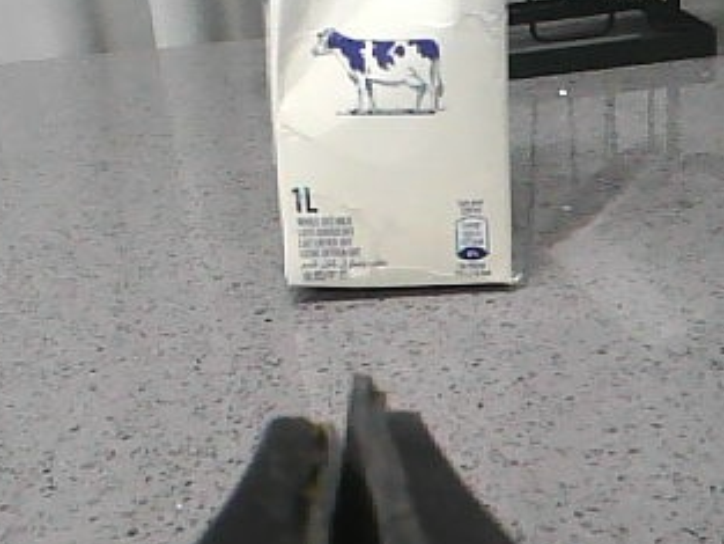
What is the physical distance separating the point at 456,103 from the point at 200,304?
0.365 feet

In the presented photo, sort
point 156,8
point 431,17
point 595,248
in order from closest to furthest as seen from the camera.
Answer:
point 431,17 < point 595,248 < point 156,8

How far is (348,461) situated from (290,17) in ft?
0.792

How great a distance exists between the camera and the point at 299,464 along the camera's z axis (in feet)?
0.346

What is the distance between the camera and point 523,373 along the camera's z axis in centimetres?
31.8

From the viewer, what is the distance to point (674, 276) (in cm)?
36.5

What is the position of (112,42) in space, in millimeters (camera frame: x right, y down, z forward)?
(-171, -157, 770)

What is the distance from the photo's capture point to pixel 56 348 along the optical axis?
1.186ft

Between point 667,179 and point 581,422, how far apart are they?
7.07 inches

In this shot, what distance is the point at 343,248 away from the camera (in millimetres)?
363

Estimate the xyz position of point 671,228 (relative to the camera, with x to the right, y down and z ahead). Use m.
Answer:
(0.109, -0.016, 0.402)

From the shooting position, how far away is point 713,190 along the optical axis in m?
0.430

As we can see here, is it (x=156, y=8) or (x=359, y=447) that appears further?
(x=156, y=8)

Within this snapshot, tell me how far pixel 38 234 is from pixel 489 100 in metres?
0.208

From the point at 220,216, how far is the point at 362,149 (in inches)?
4.78

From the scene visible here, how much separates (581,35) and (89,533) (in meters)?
0.495

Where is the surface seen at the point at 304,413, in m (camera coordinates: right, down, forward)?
(-0.016, 0.039, 0.311)

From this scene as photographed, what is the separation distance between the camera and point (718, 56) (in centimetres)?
60.0

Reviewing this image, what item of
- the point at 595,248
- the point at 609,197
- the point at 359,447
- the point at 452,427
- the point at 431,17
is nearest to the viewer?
the point at 359,447

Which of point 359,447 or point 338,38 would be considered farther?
point 338,38

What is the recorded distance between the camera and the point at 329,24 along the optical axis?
1.105ft

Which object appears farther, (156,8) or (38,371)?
(156,8)

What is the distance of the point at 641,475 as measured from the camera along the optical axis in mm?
271
